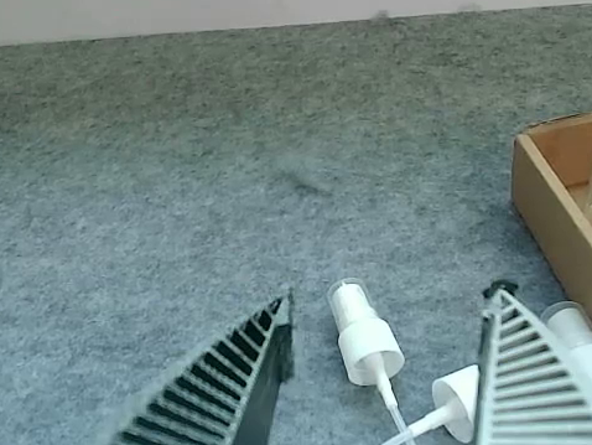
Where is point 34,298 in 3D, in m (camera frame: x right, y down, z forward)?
(-0.131, 0.038, 0.284)

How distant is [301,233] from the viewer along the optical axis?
0.28m

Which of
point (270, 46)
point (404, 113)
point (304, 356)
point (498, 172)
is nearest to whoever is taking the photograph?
point (304, 356)

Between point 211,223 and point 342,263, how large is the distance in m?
0.08

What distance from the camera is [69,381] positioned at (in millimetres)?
246

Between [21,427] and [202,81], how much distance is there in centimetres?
25.6

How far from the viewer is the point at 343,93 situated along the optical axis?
36.7 cm

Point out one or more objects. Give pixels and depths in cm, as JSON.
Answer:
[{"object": "box wall", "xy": [582, 259], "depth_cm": 21.2}]

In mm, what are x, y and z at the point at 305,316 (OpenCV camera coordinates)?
(4, 42, 249)

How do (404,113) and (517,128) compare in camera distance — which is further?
(404,113)

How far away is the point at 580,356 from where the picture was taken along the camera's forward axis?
19.5 centimetres

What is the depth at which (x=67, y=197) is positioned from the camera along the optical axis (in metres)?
0.34

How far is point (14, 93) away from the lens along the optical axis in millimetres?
433

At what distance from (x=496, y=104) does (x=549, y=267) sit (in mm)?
126

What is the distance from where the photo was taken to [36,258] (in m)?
0.30

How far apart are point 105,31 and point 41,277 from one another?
0.866 ft

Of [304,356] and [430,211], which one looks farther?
[430,211]

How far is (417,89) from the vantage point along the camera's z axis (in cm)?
35.8
